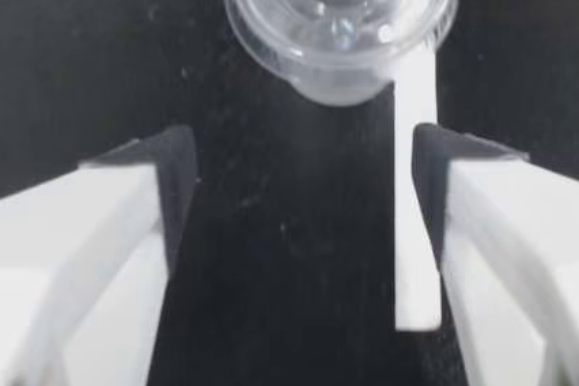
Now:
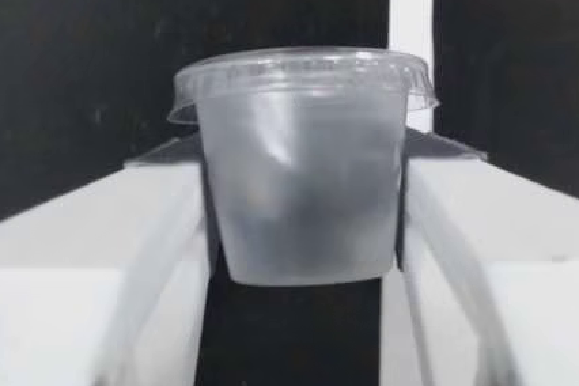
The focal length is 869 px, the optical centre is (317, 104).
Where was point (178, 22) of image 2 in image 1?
out of view
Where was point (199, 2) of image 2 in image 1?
out of view
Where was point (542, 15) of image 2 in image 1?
out of view
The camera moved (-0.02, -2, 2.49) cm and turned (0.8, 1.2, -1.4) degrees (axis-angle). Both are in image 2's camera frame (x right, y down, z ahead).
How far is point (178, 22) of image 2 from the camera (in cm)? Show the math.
Match in image 1: out of view, so can't triangulate
Depth by eye ≈ 17.3 cm
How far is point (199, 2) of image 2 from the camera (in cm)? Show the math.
Match in image 1: out of view, so can't triangulate
Depth by eye ≈ 17.5 cm
